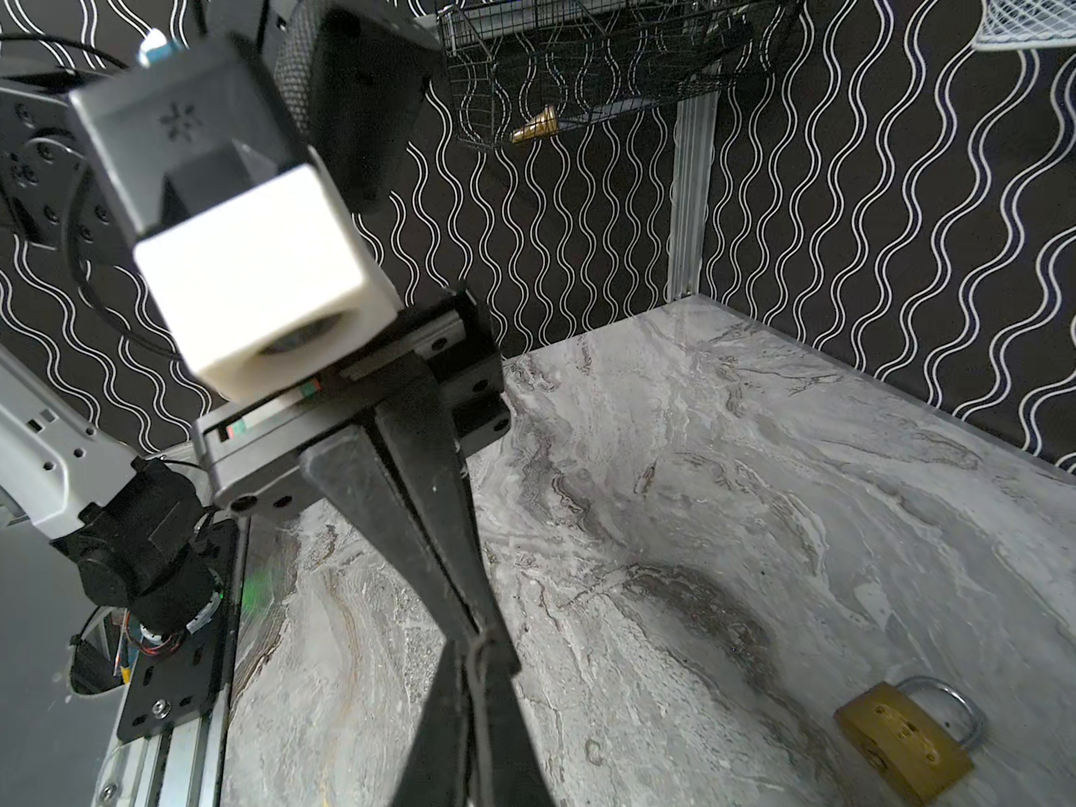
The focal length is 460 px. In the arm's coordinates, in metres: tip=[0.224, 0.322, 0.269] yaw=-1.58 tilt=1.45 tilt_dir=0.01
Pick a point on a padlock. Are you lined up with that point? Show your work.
Padlock: at (896, 734)
Where the gripper would land if lowered vertically: below the image
Gap right in the image ≈ 0.216 m
Gap up in the image ≈ 0.070 m
Image right, in the arm's axes = (cos(yaw), sin(yaw)) = (cos(-1.58), sin(-1.58)) = (-0.009, -1.000)
Image up, in the arm's axes = (-sin(yaw), cos(yaw)) = (1.000, -0.009)
Move = gap right × image right + gap up × image up = 0.216 × (-0.009, -1.000) + 0.070 × (1.000, -0.009) = (0.068, -0.217) m
Goal = tip + move = (0.224, 0.322) + (0.068, -0.217) = (0.292, 0.105) m
Distance to move = √(0.068² + (-0.217)²) = 0.227 m
Lined up (within 0.02 m)? 0.227 ≥ 0.02, so no
